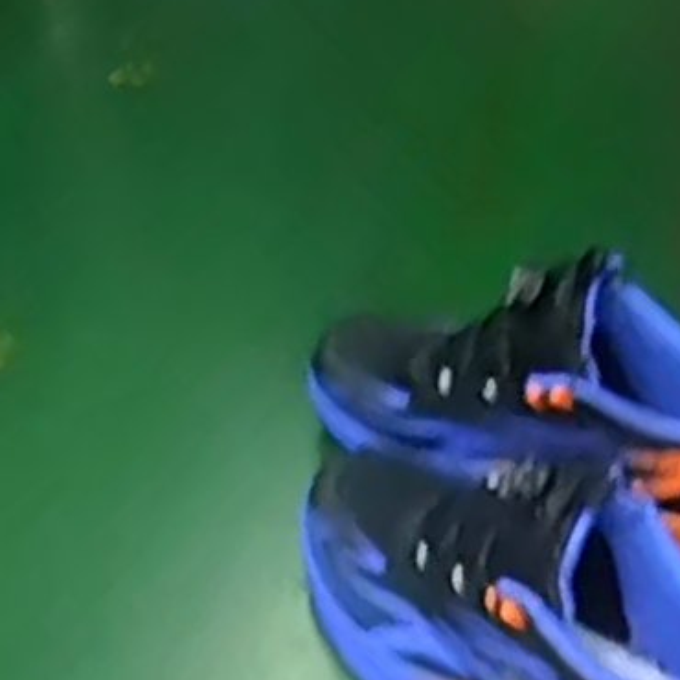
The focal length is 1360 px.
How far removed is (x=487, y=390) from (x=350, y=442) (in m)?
0.104

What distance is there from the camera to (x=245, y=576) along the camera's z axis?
670 mm

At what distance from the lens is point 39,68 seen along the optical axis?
156.0 centimetres

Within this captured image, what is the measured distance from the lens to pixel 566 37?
1116mm

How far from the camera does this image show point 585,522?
501 millimetres

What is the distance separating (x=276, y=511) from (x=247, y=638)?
64 millimetres

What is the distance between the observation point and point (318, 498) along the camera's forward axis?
639mm

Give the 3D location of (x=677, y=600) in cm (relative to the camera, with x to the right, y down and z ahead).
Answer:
(13.5, 10.4, 54.1)

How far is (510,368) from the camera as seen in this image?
63.5cm

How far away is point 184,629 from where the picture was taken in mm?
661

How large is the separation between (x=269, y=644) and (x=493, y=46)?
0.641 m

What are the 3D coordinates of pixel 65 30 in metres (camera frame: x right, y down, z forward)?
(-0.315, -0.357, 1.582)

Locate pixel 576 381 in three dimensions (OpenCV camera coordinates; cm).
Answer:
(10.5, 1.8, 59.8)

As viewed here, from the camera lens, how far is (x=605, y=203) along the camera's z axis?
1.083 m

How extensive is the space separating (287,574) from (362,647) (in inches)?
2.95

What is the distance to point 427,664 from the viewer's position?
0.581m
